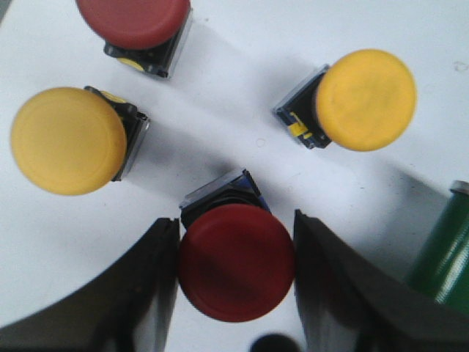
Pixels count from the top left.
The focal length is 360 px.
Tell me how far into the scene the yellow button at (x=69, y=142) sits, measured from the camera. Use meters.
Roughly 0.126 m.
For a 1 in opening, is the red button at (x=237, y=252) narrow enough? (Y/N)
N.
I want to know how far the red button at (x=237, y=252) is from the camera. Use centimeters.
Roughly 11.4 cm.
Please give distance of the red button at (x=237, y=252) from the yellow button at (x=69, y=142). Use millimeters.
Roughly 69 mm.
